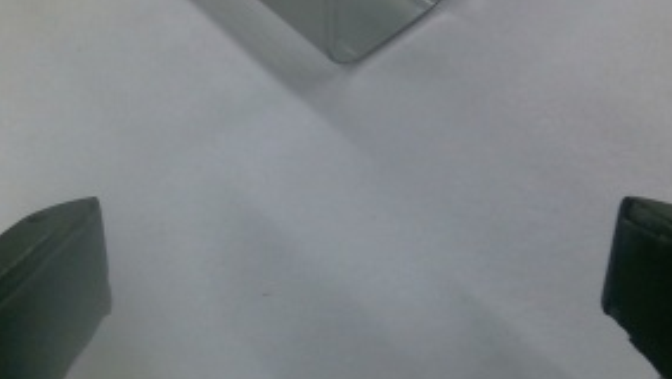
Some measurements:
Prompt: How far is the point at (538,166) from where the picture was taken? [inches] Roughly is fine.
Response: Around 6in.

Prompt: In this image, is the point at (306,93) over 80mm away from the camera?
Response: yep

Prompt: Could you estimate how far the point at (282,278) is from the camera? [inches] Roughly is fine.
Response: About 5in from the camera.

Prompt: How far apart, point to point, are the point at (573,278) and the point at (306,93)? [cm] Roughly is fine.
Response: Somewhere around 9cm.

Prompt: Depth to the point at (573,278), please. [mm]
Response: About 138mm from the camera.

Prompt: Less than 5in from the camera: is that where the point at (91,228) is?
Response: yep

